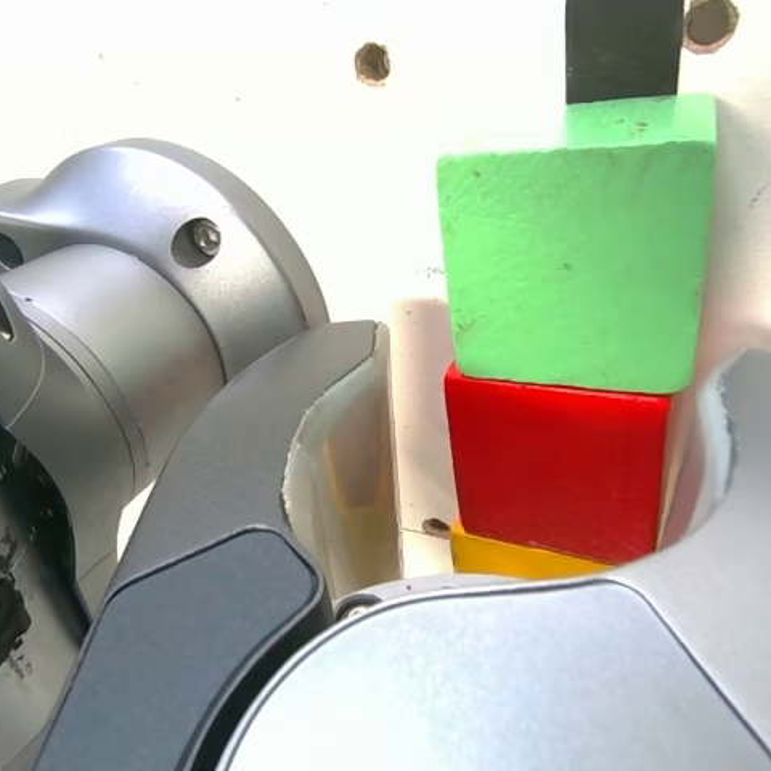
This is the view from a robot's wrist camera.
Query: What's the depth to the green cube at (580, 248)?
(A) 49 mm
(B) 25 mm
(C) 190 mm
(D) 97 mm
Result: D
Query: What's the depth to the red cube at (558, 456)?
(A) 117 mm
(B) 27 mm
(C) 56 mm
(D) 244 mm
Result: A
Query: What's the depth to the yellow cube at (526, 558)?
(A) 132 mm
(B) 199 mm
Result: A
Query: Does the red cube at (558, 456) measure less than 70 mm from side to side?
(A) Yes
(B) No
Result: A
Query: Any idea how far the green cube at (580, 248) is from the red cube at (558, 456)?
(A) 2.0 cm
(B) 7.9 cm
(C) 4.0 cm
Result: C
